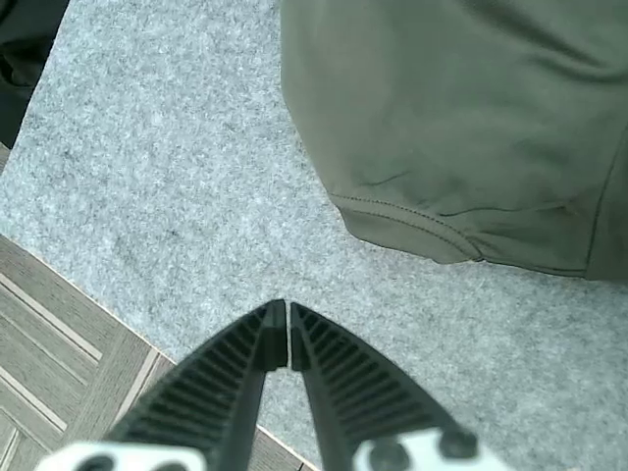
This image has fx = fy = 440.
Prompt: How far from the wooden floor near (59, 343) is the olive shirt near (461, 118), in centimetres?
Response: It comes to 125.4 cm.

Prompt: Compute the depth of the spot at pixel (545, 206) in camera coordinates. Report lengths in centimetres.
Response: Estimated at 23.1 cm.

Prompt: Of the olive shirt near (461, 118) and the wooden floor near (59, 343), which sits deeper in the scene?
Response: I think the wooden floor.

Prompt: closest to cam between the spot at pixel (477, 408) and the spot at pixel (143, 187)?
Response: The spot at pixel (477, 408), I think.

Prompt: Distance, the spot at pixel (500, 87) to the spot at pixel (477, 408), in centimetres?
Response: It comes to 17.7 cm.

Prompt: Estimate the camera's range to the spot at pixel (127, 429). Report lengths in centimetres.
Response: The camera is 8.1 cm from the spot at pixel (127, 429).

